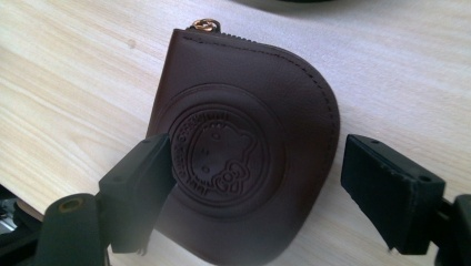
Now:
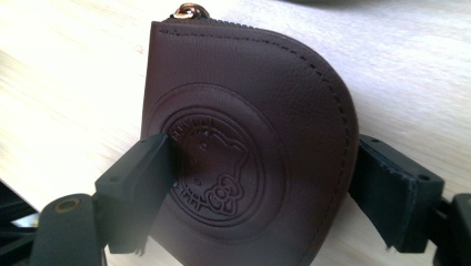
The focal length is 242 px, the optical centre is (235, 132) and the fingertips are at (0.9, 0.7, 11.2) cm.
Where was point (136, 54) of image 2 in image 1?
[129, 48]
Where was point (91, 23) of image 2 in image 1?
[86, 19]
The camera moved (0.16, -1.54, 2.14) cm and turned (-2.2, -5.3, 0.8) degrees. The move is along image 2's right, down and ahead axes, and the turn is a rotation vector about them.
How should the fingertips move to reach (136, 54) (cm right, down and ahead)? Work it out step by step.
In image 1: (129, 48)
Lens distortion: small
Without the rotation = (129, 48) rotated by (2.2, 5.3, -0.8) degrees = (152, 42)
Shift in x = 152 - 136 = 16 px
Pixels from centre = 152 - 235 = -83 px
Depth = (focal length × move right - pixels from centre × move ahead) / shift = (242 × 0.16 - (-83) × 2.14) / 16 = (38.72 - (-177.62)) / 16 = 216.34 / 16 = 13.5 cm
Right of the camera = (x - centre x) × depth / focal length = (136 - 235) × 13.5 / 242 = -5.5 cm
Down from the camera = (y - centre y) × depth / focal length = (54 - 132) × 13.5 / 242 = -4.4 cm
Offset = (right, down, depth) - fingertips = (-5.5, -4.4, 13.5) - (0.9, 0.7, 11.2) = (-6.4, -5.1, 2.3) cm
If I closed now, would that point be between the fingertips? no
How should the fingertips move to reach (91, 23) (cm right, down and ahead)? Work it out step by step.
In image 1: (86, 19)
Lens distortion: small
Without the rotation = (86, 19) rotated by (2.2, 5.3, -0.8) degrees = (111, 15)
Shift in x = 111 - 91 = 20 px
Pixels from centre = 111 - 235 = -124 px
Depth = (focal length × move right - pixels from centre × move ahead) / shift = (242 × 0.16 - (-124) × 2.14) / 20 = (38.72 - (-265.36)) / 20 = 304.08 / 20 = 15.2 cm
Right of the camera = (x - centre x) × depth / focal length = (91 - 235) × 15.2 / 242 = -9.0 cm
Down from the camera = (y - centre y) × depth / focal length = (23 - 132) × 15.2 / 242 = -6.8 cm
Offset = (right, down, depth) - fingertips = (-9.0, -6.8, 15.2) - (0.9, 0.7, 11.2) = (-9.9, -7.5, 4.0) cm
If I closed now, would that point be between the fingertips? no
